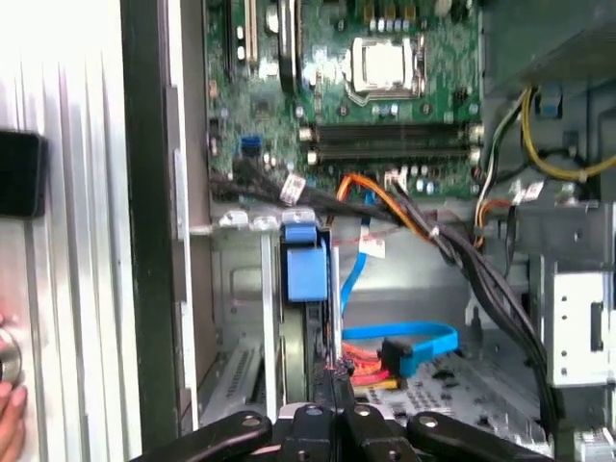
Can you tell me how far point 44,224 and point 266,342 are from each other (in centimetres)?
27.6

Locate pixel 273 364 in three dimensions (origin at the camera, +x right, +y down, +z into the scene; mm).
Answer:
(-18, 70, 207)

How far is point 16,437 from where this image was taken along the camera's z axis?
344mm

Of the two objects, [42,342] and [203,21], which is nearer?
[203,21]

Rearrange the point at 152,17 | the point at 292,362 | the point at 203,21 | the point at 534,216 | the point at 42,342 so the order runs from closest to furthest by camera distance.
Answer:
the point at 152,17, the point at 292,362, the point at 534,216, the point at 203,21, the point at 42,342

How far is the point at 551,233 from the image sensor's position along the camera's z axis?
0.250m

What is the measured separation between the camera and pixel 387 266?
365 mm

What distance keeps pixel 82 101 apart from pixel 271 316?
0.290 meters

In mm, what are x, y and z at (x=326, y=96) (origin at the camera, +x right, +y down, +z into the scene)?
(18, -124, 337)

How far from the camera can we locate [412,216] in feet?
0.957

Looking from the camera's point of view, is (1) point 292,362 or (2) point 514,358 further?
(2) point 514,358

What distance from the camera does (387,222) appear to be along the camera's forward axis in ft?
0.962

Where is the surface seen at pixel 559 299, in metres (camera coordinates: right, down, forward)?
(0.135, 0.034, 0.202)

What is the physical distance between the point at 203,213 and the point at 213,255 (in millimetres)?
49

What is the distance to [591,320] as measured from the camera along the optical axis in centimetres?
20.4

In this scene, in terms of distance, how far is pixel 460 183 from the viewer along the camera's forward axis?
0.346 metres

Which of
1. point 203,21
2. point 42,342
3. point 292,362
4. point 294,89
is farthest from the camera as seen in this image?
point 42,342

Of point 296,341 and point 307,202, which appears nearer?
point 296,341

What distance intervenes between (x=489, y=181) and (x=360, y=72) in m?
0.149

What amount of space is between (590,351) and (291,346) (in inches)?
6.40

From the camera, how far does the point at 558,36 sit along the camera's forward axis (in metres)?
0.249

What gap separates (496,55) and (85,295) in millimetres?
433

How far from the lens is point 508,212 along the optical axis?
295 mm
